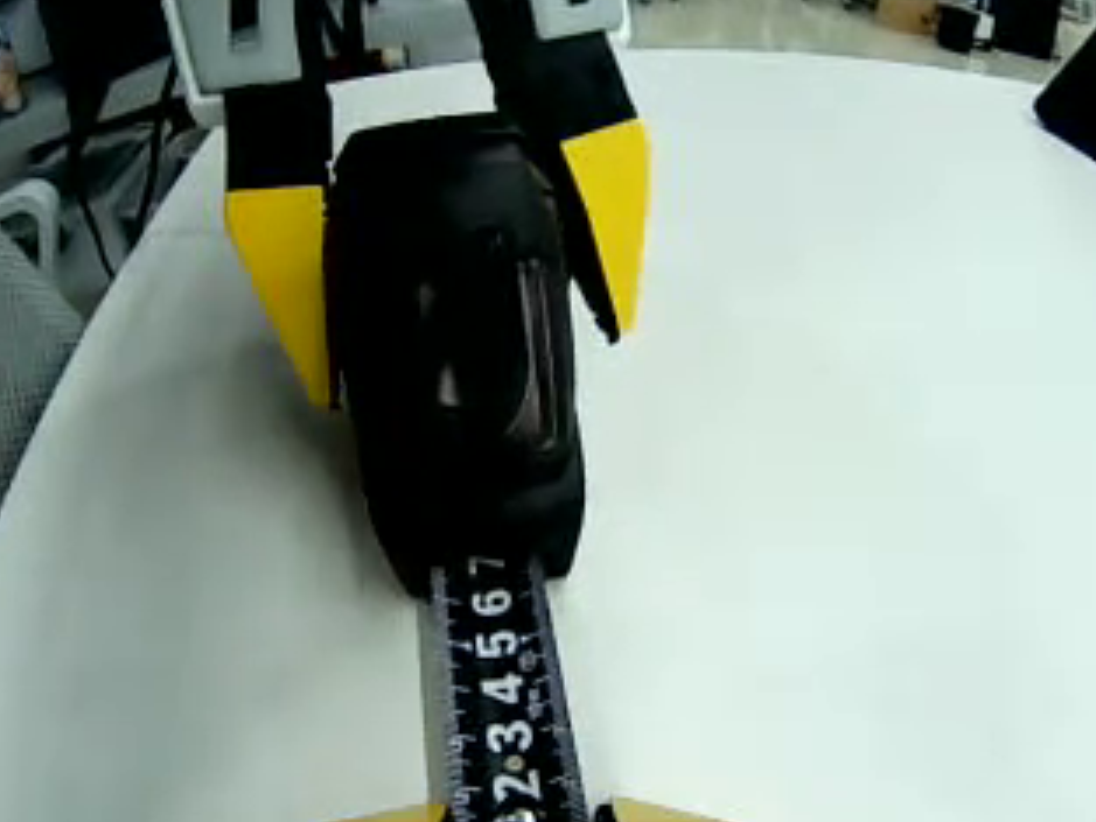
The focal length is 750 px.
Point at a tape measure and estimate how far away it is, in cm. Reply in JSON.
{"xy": [519, 809], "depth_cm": 12.0}
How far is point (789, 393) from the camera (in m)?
0.201
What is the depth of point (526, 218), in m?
0.127
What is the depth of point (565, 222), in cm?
15.5
